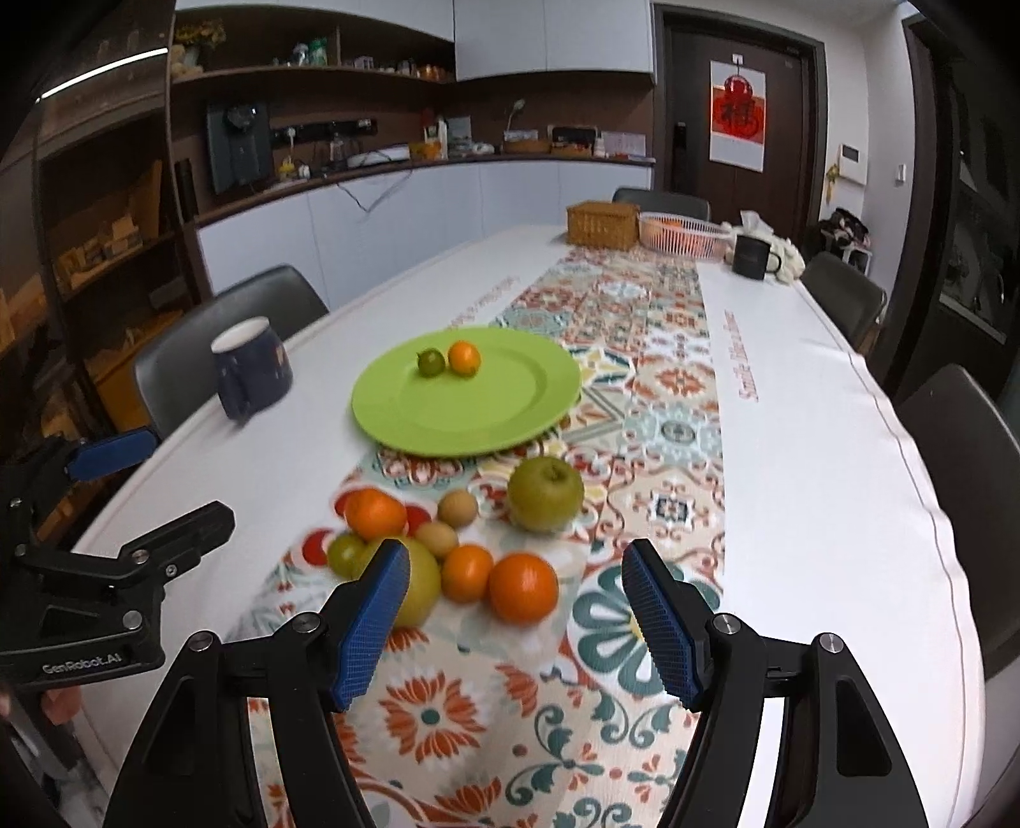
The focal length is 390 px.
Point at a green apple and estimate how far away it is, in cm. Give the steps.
Position in the image: (547, 487)
Opposite edges: (506, 491), (583, 497)
Apparent size = sqrt((583 - 506)^2 + (497 - 491)^2) = 77 px
True size: about 4.7 cm
Depth = focal length * true size / apparent size = 390 * 4.7 / 77 = 23.8 cm
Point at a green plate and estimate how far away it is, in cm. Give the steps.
Position in the image: (526, 383)
Opposite edges: (351, 405), (580, 378)
Apparent size = sqrt((580 - 351)^2 + (405 - 378)^2) = 231 px
True size: about 21.4 cm
Depth = focal length * true size / apparent size = 390 * 21.4 / 231 = 36.1 cm
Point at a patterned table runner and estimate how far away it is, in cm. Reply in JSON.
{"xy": [479, 723], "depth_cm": 16.2}
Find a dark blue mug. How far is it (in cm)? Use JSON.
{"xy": [253, 366], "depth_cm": 34.7}
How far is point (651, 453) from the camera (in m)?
0.311
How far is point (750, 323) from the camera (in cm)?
52.6
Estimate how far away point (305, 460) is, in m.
0.317
